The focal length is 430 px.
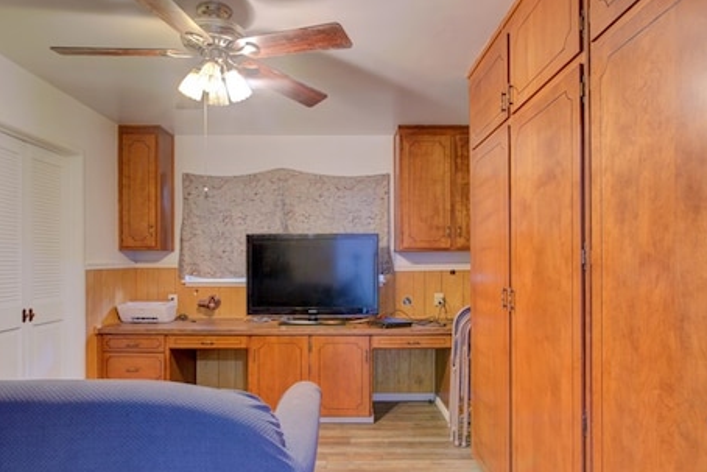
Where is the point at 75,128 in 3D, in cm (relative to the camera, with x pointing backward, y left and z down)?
(-307, 196, -75)

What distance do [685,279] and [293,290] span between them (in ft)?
9.49

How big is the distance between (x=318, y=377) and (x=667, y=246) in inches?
105

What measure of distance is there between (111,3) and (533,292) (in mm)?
2155

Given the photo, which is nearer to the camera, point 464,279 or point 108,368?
point 108,368

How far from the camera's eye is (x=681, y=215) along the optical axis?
1.02 meters

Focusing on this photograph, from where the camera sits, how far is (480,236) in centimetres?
243

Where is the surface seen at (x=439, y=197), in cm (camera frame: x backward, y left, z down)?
(-373, -73, -32)

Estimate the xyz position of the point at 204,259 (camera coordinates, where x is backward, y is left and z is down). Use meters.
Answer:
(-3.89, 1.35, 0.22)

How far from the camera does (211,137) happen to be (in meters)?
3.97

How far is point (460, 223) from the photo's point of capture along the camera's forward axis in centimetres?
371

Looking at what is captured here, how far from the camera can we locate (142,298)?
3.87 m

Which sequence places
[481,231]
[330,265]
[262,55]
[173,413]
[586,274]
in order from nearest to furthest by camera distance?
[173,413] → [586,274] → [262,55] → [481,231] → [330,265]

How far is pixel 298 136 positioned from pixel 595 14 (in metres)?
2.90

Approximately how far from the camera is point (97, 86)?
2.83 meters

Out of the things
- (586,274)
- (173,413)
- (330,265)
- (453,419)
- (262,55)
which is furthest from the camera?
(330,265)

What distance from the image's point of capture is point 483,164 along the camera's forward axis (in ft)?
7.86

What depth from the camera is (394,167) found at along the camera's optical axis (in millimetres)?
3957

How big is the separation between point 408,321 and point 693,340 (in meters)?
2.62

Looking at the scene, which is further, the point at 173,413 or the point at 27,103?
the point at 27,103

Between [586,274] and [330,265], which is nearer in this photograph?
[586,274]

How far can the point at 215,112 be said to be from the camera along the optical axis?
335 cm

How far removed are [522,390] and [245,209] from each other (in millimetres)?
2806
